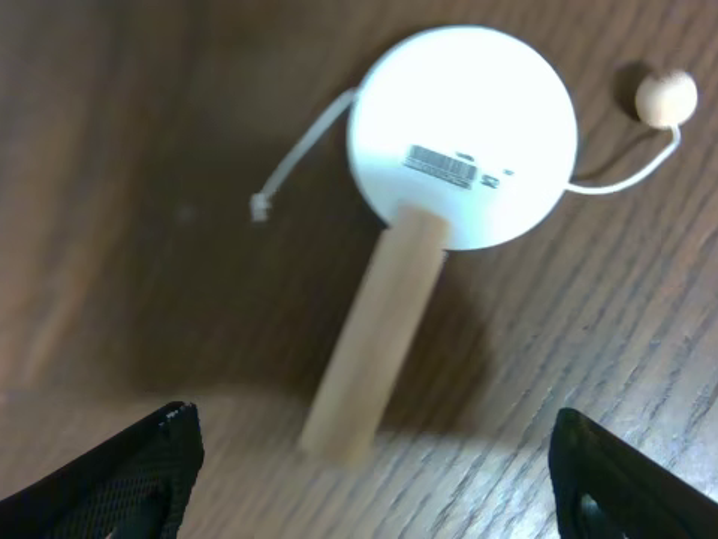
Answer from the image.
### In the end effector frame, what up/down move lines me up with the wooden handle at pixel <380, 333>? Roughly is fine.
Up by 1 cm

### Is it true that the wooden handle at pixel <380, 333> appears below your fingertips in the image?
No

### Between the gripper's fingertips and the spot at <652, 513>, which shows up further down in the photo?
The spot at <652, 513>

